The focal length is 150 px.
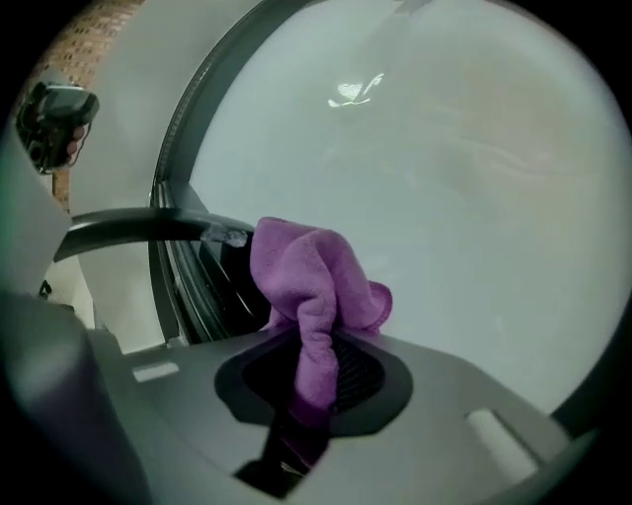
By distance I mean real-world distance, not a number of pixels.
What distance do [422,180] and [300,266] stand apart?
0.104 metres

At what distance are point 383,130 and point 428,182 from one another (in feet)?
0.186

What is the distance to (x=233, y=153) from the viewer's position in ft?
0.663

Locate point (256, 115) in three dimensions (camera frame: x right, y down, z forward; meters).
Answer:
(-0.093, -0.206, 0.173)

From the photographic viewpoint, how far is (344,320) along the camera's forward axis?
0.304ft

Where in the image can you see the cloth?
(311, 276)

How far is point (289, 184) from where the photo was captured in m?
0.148

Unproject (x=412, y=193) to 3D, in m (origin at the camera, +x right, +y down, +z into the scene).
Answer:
(0.069, -0.041, 0.094)

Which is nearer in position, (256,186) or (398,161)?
(398,161)

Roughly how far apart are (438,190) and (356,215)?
0.065 meters

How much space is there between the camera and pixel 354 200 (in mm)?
117

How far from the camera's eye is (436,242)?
0.294 ft

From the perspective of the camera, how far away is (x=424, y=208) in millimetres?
91

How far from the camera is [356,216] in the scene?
11.8cm

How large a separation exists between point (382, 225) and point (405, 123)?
87mm

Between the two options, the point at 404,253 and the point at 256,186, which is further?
the point at 256,186

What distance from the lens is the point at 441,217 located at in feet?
0.279

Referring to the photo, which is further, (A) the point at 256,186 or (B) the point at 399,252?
(A) the point at 256,186
